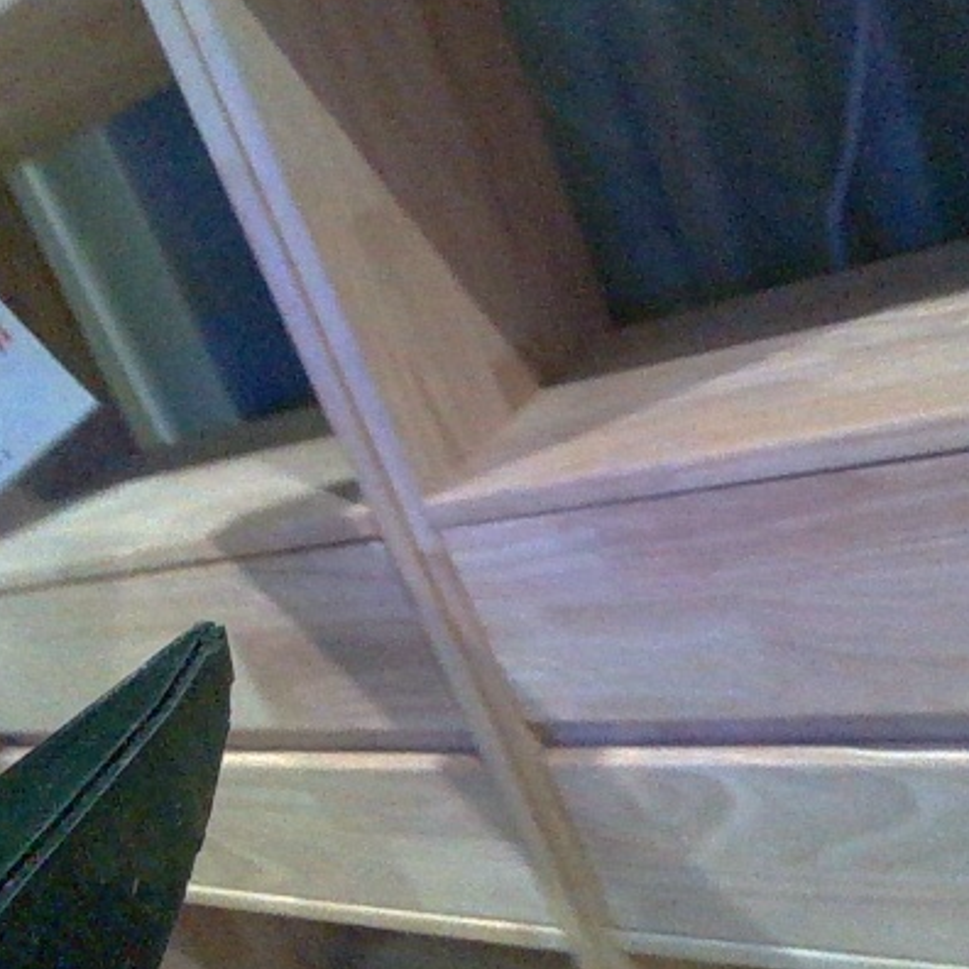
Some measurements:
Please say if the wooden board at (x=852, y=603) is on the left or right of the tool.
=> right
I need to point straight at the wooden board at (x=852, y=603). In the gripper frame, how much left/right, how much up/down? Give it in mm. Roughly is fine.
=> 133 right, 216 down
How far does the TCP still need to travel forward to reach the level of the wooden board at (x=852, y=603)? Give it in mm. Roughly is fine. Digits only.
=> 272
